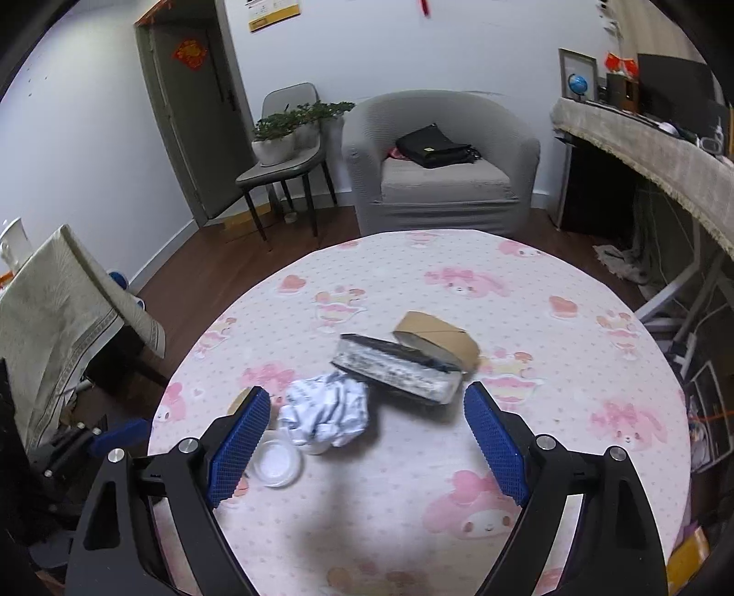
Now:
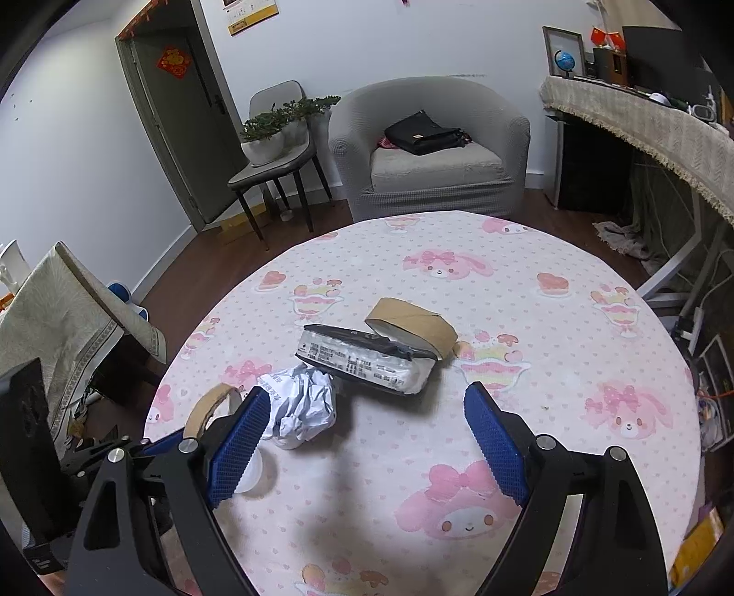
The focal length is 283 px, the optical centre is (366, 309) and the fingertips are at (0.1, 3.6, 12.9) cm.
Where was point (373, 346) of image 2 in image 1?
[412, 358]
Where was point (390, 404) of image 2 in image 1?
[416, 413]
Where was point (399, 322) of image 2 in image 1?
[428, 336]
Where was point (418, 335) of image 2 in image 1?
[446, 349]
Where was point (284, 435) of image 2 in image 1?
[320, 441]
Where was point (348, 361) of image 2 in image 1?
[387, 371]
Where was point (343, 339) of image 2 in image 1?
[382, 350]
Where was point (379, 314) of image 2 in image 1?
[408, 327]
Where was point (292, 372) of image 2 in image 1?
[325, 379]
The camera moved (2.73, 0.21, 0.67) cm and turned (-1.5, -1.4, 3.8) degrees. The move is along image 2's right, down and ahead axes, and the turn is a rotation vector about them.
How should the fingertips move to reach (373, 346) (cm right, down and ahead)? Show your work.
Match in image 1: (412, 358)
Lens distortion: small
Without the rotation = (412, 358) rotated by (1.5, 1.4, -3.8) degrees = (422, 347)
Shift in x = 422 - 373 = 49 px
Pixels from centre = 422 - 366 = 56 px
Depth = (focal length × move right - pixels from centre × move ahead) / shift = (283 × 2.73 - 56 × 0.67) / 49 = (772.59 - 37.52) / 49 = 735.07 / 49 = 15.0 cm
Right of the camera = (x - centre x) × depth / focal length = (373 - 366) × 15.0 / 283 = 0.4 cm
Down from the camera = (y - centre y) × depth / focal length = (346 - 309) × 15.0 / 283 = 2.0 cm
Offset = (right, down, depth) - fingertips = (0.4, 2.0, 15.0) - (0.1, 3.6, 12.9) = (0.3, -1.6, 2.1) cm
Is that point where the fingertips would close? no
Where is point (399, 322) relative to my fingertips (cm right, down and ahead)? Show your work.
Match in image 1: (428, 336)
Lens distortion: small
Without the rotation = (428, 336) rotated by (1.5, 1.4, -3.8) degrees = (437, 324)
Shift in x = 437 - 399 = 38 px
Pixels from centre = 437 - 366 = 71 px
Depth = (focal length × move right - pixels from centre × move ahead) / shift = (283 × 2.73 - 71 × 0.67) / 38 = (772.59 - 47.57) / 38 = 725.02 / 38 = 19.1 cm
Right of the camera = (x - centre x) × depth / focal length = (399 - 366) × 19.1 / 283 = 2.2 cm
Down from the camera = (y - centre y) × depth / focal length = (322 - 309) × 19.1 / 283 = 0.9 cm
Offset = (right, down, depth) - fingertips = (2.2, 0.9, 19.1) - (0.1, 3.6, 12.9) = (2.1, -2.7, 6.2) cm
Is that point where the fingertips would close? no
